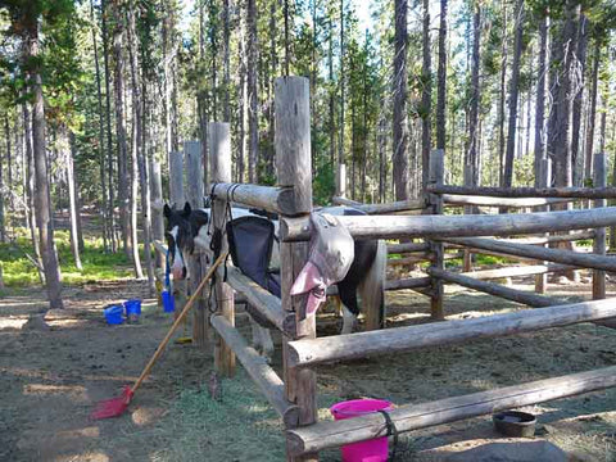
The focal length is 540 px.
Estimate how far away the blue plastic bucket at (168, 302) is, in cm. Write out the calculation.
Endpoints: (167, 289), (167, 313)
Physical size ≈ 34.9 cm
Size in the image = 313 − 289 = 24 px
Distance from the camera = focal length × physical size ÷ size in the image = 540 × 34.9 ÷ 24 = 785.2 cm
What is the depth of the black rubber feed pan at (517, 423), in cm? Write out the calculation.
Endpoints: (492, 421), (536, 421)
Physical size ≈ 32.0 cm
Size in the image = 536 − 492 = 44 px
Distance from the camera = focal length × physical size ÷ size in the image = 540 × 32.0 ÷ 44 = 392.7 cm
